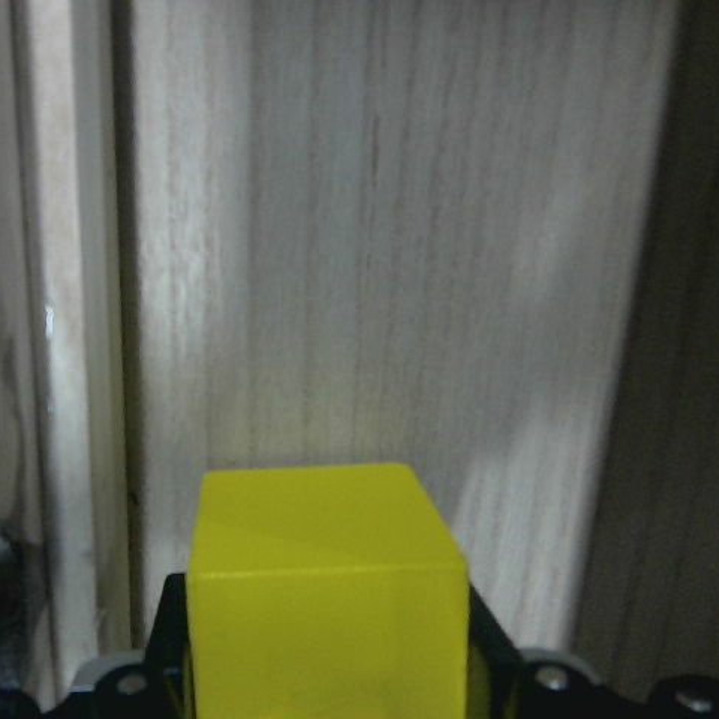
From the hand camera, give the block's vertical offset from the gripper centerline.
24 mm up

